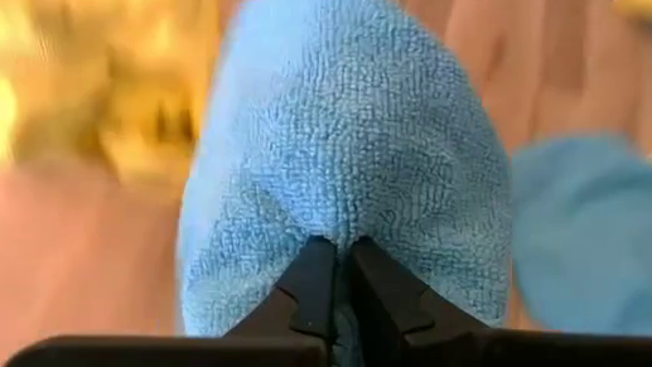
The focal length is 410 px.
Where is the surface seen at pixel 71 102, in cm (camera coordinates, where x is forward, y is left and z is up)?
(22.2, 14.4, 4.6)

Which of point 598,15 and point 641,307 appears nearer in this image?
point 641,307

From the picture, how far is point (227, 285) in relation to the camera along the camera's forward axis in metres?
0.101

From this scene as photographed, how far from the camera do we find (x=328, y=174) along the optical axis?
3.92 inches

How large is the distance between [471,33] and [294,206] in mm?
363

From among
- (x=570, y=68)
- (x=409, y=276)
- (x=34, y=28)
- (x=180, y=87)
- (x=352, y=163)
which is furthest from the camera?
(x=570, y=68)

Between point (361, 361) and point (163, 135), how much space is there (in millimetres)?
223

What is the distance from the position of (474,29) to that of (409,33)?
322 millimetres

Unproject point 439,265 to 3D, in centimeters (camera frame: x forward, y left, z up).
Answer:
(10.7, -2.9, -2.1)

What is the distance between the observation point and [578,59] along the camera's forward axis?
396 mm

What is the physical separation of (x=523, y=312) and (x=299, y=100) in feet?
0.879

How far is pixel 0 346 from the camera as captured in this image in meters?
0.259

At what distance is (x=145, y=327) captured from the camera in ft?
0.892

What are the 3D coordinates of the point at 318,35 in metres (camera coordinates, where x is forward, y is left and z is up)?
(0.117, 0.002, 0.042)

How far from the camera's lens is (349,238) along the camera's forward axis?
9.8cm

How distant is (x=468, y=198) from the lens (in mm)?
116

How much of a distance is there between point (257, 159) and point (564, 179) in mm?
294

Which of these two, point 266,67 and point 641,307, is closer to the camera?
point 266,67

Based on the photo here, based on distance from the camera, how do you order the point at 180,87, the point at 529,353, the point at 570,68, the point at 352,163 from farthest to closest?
the point at 570,68
the point at 180,87
the point at 352,163
the point at 529,353

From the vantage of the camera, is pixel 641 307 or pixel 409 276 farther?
pixel 641 307

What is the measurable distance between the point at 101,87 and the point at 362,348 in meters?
0.231

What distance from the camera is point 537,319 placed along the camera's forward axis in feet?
0.971

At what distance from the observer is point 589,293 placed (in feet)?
0.909
